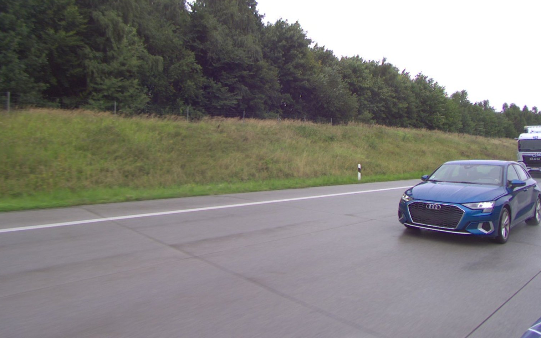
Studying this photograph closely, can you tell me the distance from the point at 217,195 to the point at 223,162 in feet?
23.2

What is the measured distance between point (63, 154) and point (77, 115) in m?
6.13

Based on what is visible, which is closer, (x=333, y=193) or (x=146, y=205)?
(x=146, y=205)

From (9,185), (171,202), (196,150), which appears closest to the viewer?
(171,202)

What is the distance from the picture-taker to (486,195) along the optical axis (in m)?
6.41

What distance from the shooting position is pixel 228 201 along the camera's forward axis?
444 inches

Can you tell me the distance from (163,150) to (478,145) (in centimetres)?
5591

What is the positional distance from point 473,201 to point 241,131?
64.9 ft

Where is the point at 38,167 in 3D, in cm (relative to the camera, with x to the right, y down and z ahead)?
(-911, -7, 1354)

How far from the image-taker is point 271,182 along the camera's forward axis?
16727 millimetres

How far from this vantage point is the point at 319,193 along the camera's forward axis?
14.0 m

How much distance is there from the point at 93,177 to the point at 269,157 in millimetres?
11160

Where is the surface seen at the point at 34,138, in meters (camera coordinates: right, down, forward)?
(-10.70, -1.35, 15.58)

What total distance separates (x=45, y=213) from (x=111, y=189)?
118 inches

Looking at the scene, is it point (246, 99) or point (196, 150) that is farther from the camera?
point (246, 99)

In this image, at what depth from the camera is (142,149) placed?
17616 mm

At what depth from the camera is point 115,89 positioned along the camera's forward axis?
28294mm

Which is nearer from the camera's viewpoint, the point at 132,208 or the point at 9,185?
the point at 132,208

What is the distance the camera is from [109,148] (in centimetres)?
1693

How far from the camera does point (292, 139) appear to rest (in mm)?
28948

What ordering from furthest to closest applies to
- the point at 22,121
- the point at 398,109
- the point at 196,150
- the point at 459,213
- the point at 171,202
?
the point at 398,109, the point at 196,150, the point at 22,121, the point at 171,202, the point at 459,213

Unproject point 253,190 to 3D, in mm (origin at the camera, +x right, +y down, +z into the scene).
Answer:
(-733, 865, 14791)

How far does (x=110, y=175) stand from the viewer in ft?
48.3
